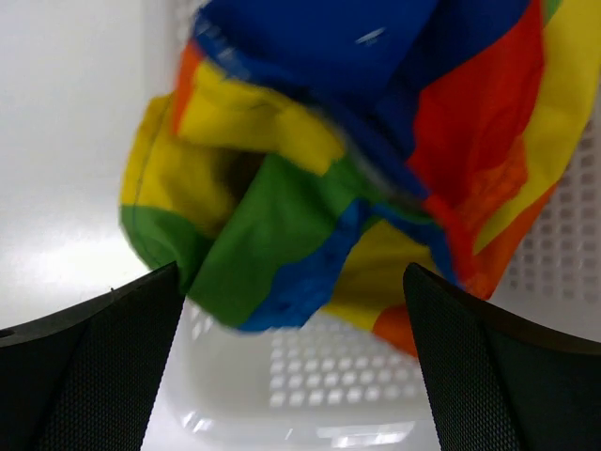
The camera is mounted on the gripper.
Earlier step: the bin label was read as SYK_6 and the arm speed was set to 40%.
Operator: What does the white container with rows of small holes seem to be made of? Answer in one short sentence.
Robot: It seems to be made of plastic.
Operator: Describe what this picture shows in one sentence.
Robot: Two black gripper fingers are positioned over a crumpled blue, red, yellow and green cloth in a white perforated container.
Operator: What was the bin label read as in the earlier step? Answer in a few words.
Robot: SYK_6
Operator: Check whether the distance from the camera to the spot near [358, 141] is below 30 cm. (yes/no)
Robot: Yes.
Operator: Could you figure out which of the spot at [546, 129] and the spot at [114, 292] is farther away?
Robot: The spot at [546, 129].
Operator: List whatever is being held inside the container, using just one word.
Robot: Cloth
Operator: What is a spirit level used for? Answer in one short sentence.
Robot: It is used to check whether a surface is horizontal or vertical.
